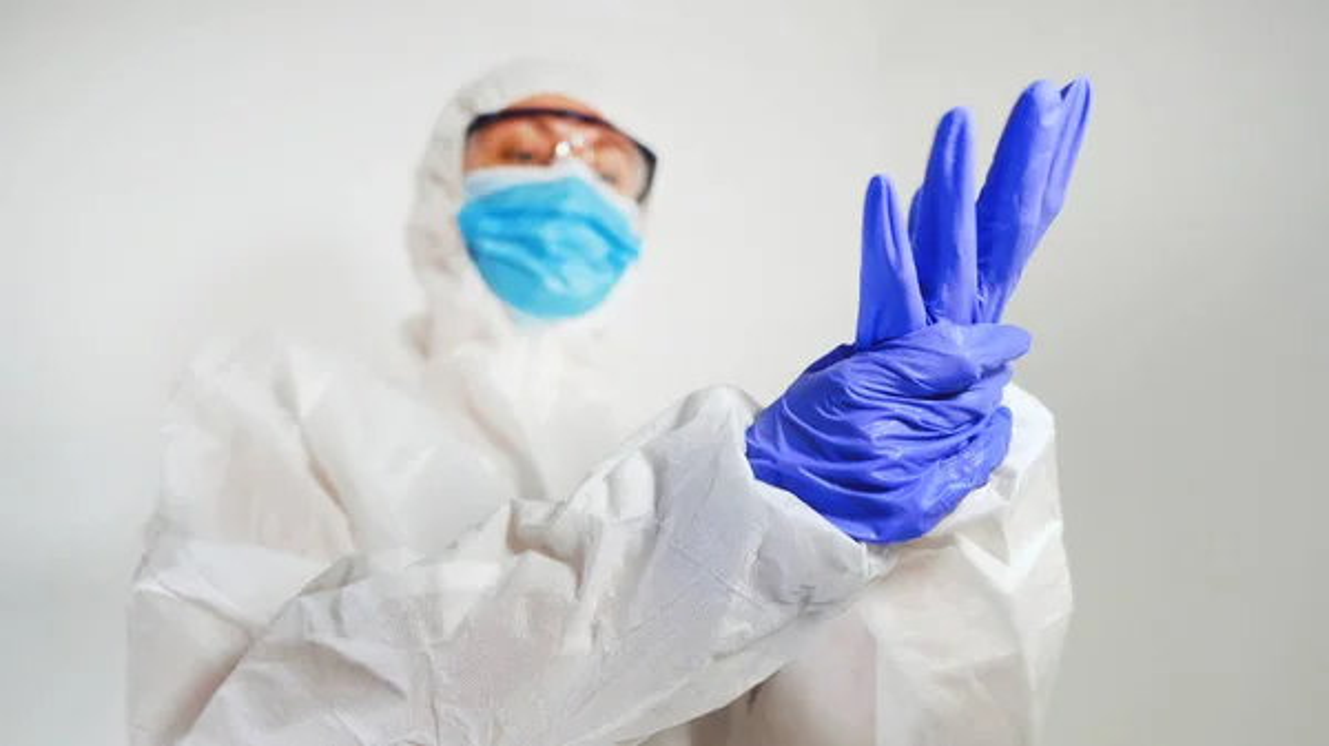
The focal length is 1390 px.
Operator: What's the straight distance from the glasses frame seen at (572,118) over to the eyeglasses seen at (559,144) (mm)? Leave out the unit.
Robot: 26
Operator: Find the real distance, not the image one, between the spot at pixel (603,594) and the blue surgical mask seen at (548,237). I need it in mm. Leave out the unit.
Robot: 310
Operator: Looking at this photo, is the spot at pixel (776,133) farther from the camera than the glasses frame?
Robot: yes
